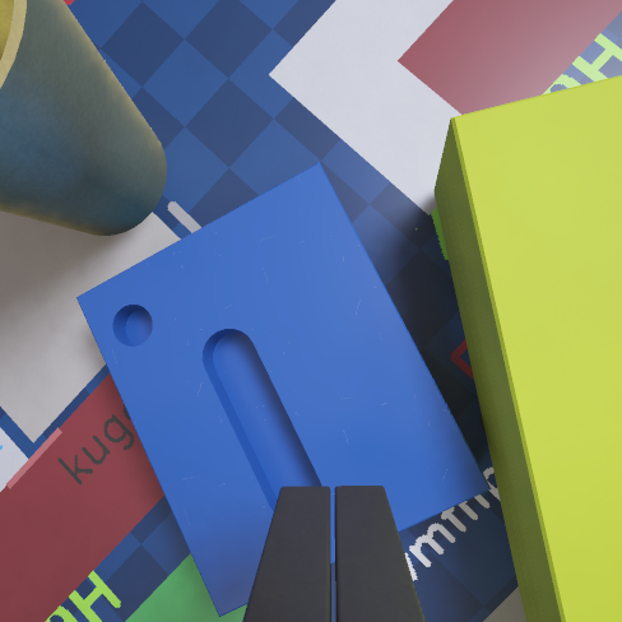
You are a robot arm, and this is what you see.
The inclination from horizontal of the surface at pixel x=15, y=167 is 83°.
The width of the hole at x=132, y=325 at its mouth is 14 mm.
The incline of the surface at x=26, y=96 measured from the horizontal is 83°.
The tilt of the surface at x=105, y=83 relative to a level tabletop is 83°.
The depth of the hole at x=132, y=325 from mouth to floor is 8 mm.
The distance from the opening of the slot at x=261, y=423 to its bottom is 9 mm.
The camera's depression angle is 78°.
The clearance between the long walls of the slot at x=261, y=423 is 18 mm.
